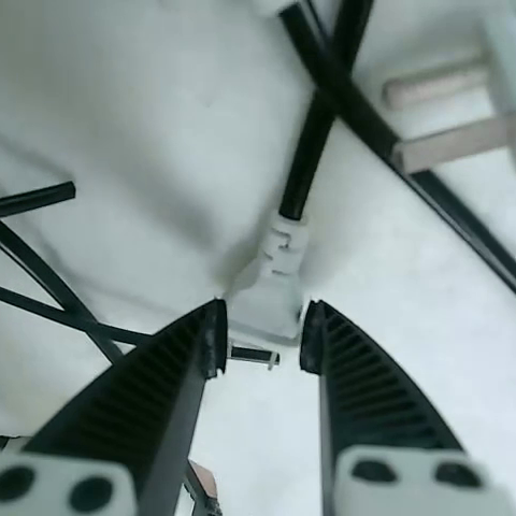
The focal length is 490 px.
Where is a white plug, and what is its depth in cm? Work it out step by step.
Pixel: (263, 298)
Edge pixels: (236, 276), (301, 285)
Apparent span = sqrt((301 - 236)^2 + (285 - 276)^2) = 66 px
Actual span ≈ 1.7 cm
Distance = focal length * actual span / apparent span = 490 * 1.7 / 66 = 12.6 cm
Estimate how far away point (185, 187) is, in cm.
11.5
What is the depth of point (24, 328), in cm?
17.9
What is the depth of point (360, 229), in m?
0.11
